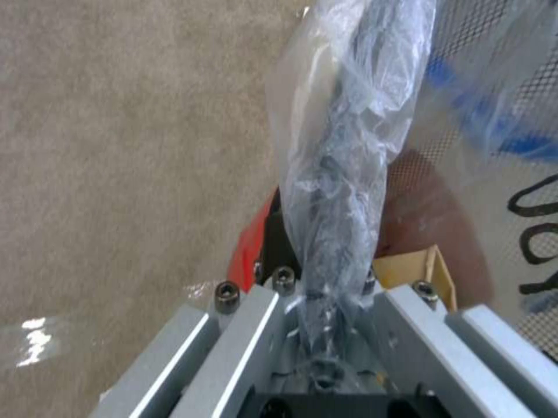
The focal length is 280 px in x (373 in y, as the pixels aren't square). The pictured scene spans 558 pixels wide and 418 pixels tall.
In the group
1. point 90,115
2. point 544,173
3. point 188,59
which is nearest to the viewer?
point 544,173

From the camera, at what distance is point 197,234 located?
1.588ft

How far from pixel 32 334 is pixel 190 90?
0.381 metres

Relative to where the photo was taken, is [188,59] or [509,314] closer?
[509,314]

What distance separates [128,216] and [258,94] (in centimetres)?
30.3

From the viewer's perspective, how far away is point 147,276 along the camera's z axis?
44.7cm

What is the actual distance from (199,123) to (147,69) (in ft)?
0.408

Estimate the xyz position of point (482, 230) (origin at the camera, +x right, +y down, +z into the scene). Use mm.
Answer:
(144, 11, 198)

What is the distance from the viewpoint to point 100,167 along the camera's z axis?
0.473 metres

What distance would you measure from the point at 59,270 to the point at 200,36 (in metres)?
0.409

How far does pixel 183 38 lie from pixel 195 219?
289mm

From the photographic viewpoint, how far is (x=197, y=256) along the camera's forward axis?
0.474 metres

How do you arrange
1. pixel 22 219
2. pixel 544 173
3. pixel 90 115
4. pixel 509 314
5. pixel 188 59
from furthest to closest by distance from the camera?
pixel 188 59
pixel 90 115
pixel 22 219
pixel 509 314
pixel 544 173

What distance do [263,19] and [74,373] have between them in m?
0.606

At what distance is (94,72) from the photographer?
509mm

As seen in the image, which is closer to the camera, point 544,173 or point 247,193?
point 544,173

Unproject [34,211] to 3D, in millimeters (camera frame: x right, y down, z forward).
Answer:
(-371, 2, 434)

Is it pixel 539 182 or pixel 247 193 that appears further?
pixel 247 193

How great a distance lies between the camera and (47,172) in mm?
453

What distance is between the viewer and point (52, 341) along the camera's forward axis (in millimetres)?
394

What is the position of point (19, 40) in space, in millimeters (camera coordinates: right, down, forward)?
(-440, -217, 487)

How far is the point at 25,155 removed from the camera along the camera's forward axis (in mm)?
451

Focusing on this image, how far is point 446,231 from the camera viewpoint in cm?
21.5
